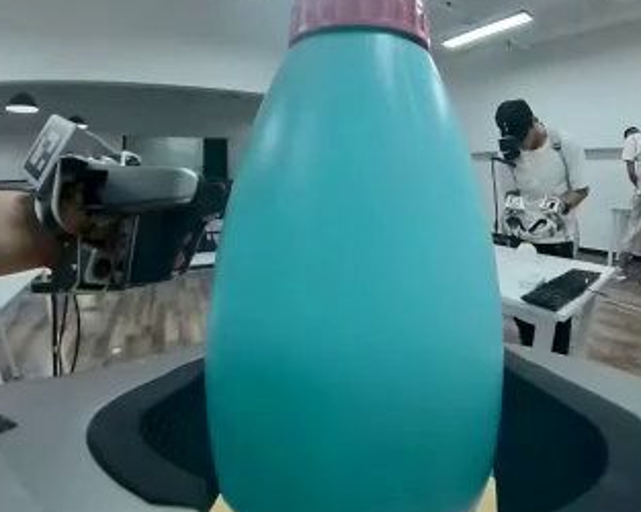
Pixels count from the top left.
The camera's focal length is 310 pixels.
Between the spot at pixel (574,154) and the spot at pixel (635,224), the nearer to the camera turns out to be the spot at pixel (574,154).
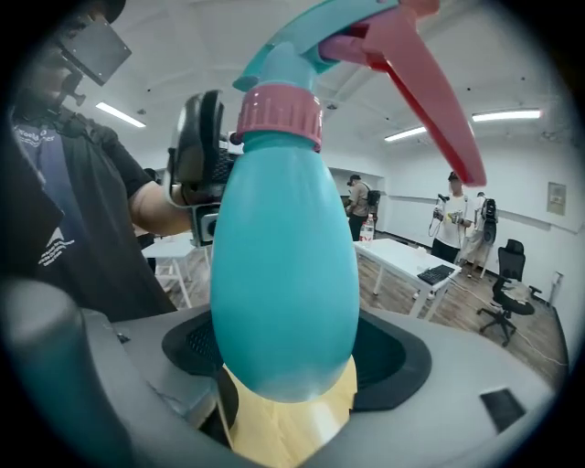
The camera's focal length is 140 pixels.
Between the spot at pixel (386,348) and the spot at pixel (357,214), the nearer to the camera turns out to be the spot at pixel (386,348).
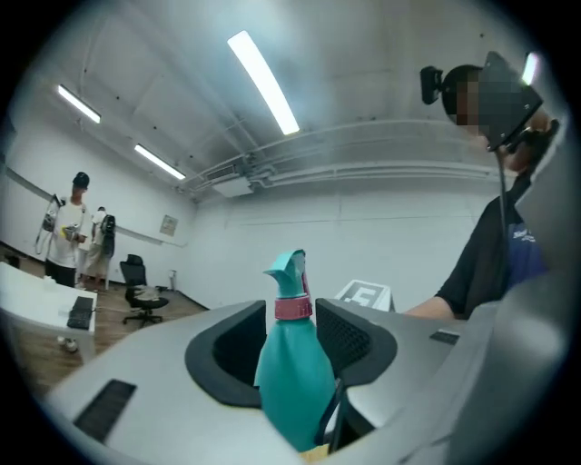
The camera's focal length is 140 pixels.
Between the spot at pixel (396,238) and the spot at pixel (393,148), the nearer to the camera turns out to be the spot at pixel (396,238).
